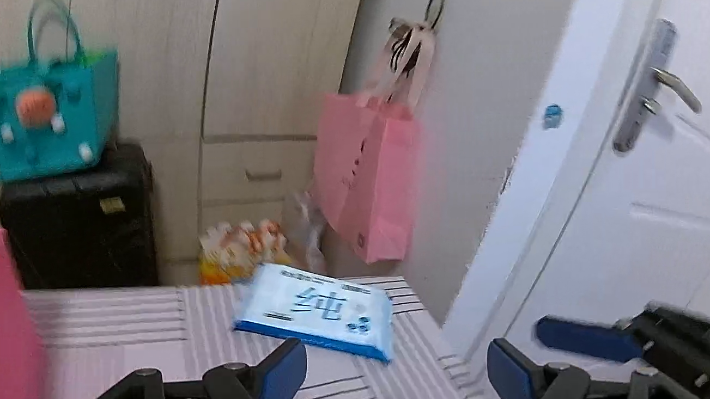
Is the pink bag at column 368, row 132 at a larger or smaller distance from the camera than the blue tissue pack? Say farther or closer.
farther
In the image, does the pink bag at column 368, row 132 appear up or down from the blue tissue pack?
up
